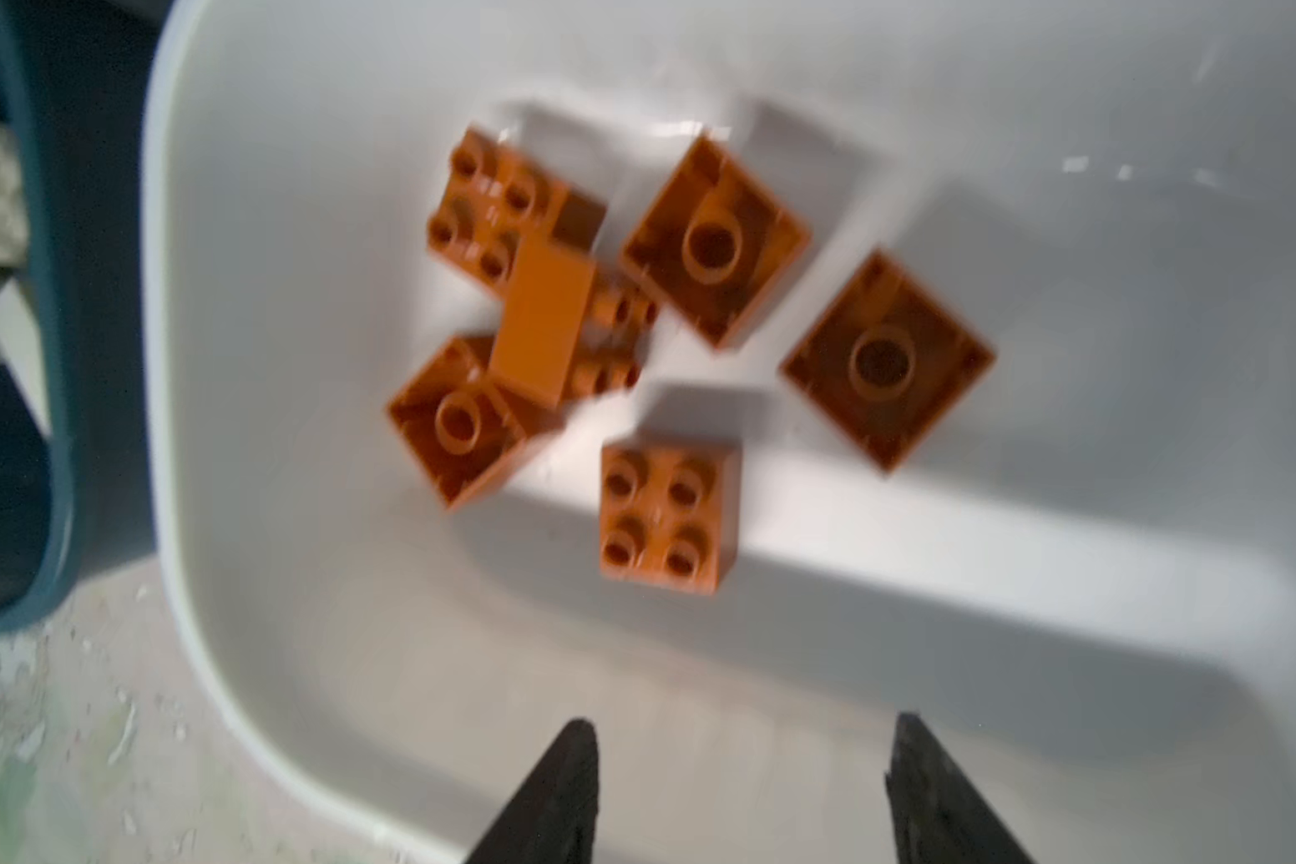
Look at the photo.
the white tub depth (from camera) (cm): 11
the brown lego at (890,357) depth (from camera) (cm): 12
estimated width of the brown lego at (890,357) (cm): 3
